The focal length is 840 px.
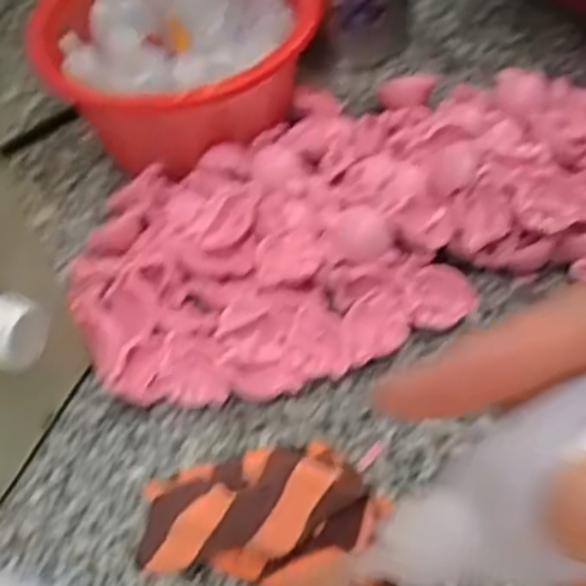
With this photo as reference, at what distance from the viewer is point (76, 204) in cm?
47.5

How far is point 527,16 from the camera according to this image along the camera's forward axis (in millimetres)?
552

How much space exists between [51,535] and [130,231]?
0.163 m

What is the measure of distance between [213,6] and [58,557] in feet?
0.977

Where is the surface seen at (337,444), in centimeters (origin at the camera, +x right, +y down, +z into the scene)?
(1.9, 6.5, 35.6)

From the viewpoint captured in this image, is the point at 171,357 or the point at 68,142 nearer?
the point at 171,357

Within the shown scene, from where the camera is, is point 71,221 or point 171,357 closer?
point 171,357

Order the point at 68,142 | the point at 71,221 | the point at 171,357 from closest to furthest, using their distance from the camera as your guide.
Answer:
the point at 171,357 → the point at 71,221 → the point at 68,142

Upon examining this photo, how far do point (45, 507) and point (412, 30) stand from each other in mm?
381

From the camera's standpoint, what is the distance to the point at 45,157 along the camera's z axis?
50.8 centimetres

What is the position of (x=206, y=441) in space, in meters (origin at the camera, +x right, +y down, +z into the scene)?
(-0.038, 0.066, 0.365)

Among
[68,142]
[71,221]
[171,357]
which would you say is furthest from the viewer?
[68,142]

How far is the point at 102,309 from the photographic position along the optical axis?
0.393m

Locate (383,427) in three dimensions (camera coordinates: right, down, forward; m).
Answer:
(0.039, 0.058, 0.358)

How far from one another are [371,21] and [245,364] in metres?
0.240

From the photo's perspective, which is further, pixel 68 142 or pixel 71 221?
pixel 68 142

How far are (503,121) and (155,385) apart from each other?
0.211m

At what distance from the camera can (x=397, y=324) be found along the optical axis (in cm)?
37.7

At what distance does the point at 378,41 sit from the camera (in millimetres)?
522

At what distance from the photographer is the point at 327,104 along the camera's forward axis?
1.606 feet

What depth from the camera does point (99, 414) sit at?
0.379 m

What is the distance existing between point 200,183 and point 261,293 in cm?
8.8

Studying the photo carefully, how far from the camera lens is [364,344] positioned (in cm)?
37.8
